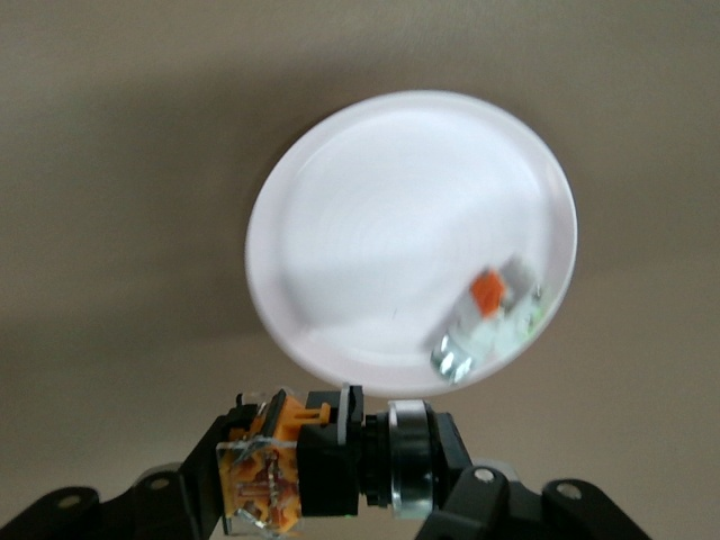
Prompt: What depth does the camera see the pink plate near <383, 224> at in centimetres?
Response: 25.1

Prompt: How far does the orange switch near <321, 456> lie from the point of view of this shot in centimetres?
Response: 12.3

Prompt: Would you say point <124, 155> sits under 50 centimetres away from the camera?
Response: Yes.

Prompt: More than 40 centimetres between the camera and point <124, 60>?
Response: No.

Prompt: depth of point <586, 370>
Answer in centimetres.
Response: 31.0

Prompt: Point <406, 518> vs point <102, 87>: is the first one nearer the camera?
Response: Yes.

